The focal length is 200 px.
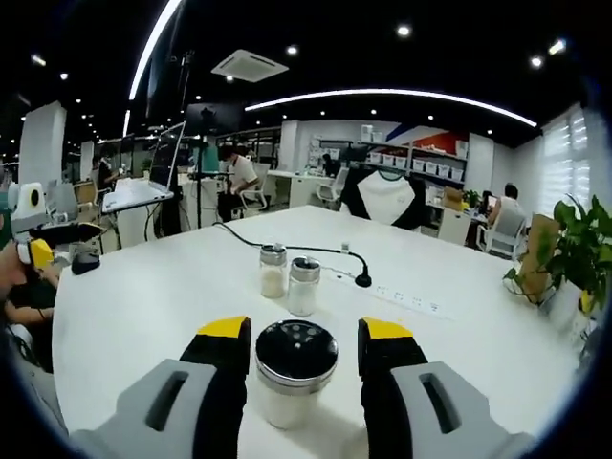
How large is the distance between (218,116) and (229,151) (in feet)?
2.202

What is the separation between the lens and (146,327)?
21.0 cm

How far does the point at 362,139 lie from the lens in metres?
4.749

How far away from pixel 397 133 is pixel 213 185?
15.402ft

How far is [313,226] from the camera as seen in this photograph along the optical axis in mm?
787

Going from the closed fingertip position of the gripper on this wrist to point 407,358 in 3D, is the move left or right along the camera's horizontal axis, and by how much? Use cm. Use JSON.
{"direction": "right", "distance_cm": 3.1}

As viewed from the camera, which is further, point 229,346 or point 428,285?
point 428,285

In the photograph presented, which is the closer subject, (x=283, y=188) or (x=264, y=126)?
(x=283, y=188)

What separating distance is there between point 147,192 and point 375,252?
81.7 cm

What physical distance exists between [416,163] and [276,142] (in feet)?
12.458

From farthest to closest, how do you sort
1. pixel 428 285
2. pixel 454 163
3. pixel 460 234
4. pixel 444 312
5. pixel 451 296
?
pixel 454 163 > pixel 460 234 > pixel 428 285 > pixel 451 296 > pixel 444 312

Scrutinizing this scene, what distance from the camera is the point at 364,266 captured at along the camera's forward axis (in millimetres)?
399

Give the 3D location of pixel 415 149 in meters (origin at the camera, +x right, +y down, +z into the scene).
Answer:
(2.724, -1.930, 4.093)

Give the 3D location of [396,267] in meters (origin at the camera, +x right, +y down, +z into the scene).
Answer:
(0.250, 0.103, 0.497)

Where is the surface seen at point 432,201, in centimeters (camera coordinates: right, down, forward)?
(187.1, -40.1, 247.5)

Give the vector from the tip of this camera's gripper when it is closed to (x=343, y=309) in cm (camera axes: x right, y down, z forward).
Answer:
(5.9, 8.5, 20.1)

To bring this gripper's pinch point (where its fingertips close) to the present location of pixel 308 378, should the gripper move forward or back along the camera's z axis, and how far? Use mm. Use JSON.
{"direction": "back", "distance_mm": 38}

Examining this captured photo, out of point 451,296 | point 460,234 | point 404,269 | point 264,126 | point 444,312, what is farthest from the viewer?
point 264,126

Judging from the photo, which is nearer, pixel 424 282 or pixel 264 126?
pixel 424 282

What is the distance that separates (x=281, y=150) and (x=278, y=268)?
5.644m

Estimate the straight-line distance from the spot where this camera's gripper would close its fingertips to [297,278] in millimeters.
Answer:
160

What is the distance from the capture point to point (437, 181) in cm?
379.6

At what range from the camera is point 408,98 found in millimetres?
3416

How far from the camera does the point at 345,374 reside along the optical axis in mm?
200

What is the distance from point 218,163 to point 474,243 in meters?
3.216

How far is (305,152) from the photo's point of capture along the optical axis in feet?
18.111

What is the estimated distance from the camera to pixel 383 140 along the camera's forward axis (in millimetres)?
4688
